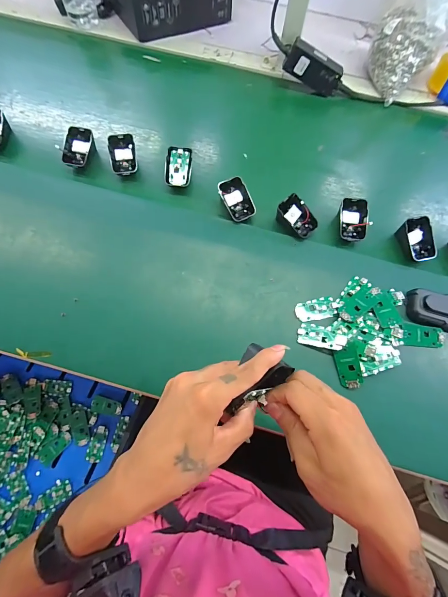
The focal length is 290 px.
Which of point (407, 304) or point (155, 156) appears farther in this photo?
point (155, 156)

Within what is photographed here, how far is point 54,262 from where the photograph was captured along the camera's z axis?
45.5 cm

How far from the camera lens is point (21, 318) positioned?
420 mm

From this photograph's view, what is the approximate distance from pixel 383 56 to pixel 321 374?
650mm

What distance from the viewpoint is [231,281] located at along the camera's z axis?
0.45m

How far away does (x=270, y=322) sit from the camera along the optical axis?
0.44 metres

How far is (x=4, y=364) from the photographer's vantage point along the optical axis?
60.9cm

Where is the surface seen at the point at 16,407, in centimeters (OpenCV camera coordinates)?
(-41.5, 21.9, 58.9)

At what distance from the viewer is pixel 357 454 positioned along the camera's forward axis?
22.0 cm

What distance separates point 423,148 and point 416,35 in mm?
227

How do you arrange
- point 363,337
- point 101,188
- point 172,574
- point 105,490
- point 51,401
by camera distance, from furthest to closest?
point 51,401
point 101,188
point 363,337
point 172,574
point 105,490

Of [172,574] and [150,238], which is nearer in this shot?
[172,574]

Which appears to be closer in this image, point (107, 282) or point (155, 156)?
point (107, 282)

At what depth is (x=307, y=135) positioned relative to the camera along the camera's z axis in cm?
67.5

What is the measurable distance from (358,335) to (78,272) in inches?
16.85

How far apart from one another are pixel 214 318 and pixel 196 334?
0.04 metres

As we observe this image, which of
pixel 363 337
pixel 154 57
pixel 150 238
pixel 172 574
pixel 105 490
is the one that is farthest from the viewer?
pixel 154 57

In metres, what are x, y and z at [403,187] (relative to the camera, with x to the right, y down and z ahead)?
(0.478, -0.295, 0.783)

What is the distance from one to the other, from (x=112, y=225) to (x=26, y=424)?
0.43m

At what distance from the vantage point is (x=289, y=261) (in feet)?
1.54

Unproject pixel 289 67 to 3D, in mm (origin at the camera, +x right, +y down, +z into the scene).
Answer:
(131, -465, 592)

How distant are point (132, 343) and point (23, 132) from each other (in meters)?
0.47

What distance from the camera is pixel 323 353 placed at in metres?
0.42
